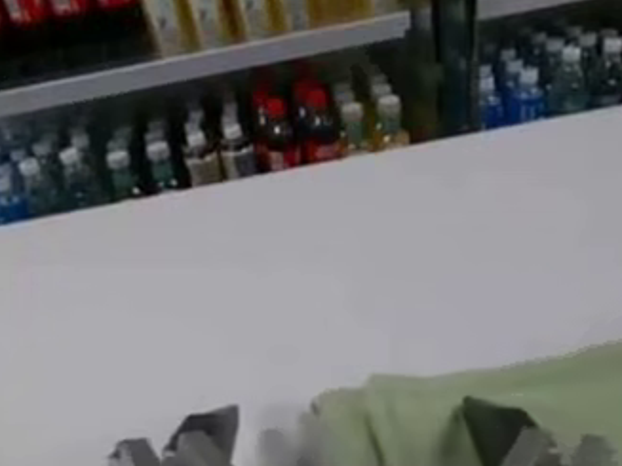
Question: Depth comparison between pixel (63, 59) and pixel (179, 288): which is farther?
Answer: Pixel (63, 59) is further.

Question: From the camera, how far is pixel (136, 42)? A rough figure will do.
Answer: It's 41 inches away.

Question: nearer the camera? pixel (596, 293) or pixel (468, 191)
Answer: I'd say pixel (596, 293).

